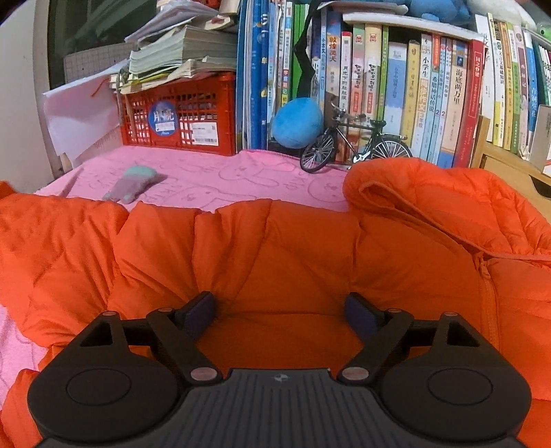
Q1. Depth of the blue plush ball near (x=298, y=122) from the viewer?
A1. Roughly 0.313 metres from the viewpoint.

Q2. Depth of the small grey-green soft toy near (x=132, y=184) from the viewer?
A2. Roughly 0.290 metres from the viewpoint.

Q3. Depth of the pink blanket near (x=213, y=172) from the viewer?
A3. Roughly 0.341 metres from the viewpoint.

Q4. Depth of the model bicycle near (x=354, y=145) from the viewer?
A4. Roughly 0.339 metres from the viewpoint.

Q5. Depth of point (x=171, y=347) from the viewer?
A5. Roughly 0.065 metres from the viewpoint.

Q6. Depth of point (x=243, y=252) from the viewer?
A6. Roughly 0.161 metres from the viewpoint.

